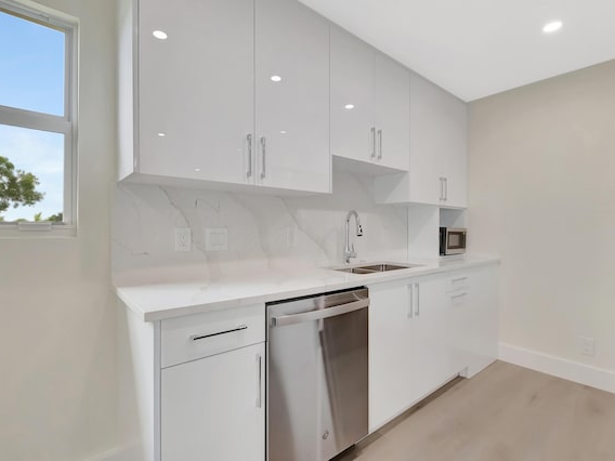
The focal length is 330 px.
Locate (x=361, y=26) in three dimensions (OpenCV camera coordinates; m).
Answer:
(0.32, -1.22, 1.94)

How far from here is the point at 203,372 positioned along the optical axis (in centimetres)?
115

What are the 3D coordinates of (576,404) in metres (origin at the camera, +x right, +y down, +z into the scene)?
(1.83, 1.18, 2.17)

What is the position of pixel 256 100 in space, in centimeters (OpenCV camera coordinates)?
(-24, -62, 156)

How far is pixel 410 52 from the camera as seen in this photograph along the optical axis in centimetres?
222

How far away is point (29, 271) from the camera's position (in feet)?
4.52

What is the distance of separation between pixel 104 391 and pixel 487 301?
109 inches

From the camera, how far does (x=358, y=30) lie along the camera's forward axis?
1982 millimetres

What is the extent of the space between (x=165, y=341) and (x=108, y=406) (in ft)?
2.70

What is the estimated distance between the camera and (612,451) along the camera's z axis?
1713mm

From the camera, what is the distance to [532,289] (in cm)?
272

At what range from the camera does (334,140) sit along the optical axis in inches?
75.2

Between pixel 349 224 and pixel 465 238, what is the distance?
1.21 metres

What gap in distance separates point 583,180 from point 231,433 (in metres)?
2.94

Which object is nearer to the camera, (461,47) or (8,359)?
(8,359)

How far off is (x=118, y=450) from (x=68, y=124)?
1.53 metres

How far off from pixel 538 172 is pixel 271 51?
240 cm

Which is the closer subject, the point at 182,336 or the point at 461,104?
the point at 182,336

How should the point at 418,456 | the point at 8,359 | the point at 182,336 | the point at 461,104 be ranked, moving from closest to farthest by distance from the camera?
the point at 182,336, the point at 8,359, the point at 418,456, the point at 461,104

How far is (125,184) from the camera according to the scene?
1.56 metres

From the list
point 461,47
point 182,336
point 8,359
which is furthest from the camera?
point 461,47

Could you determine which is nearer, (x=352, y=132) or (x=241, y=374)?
(x=241, y=374)

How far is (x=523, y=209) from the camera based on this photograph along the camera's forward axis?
2760 millimetres
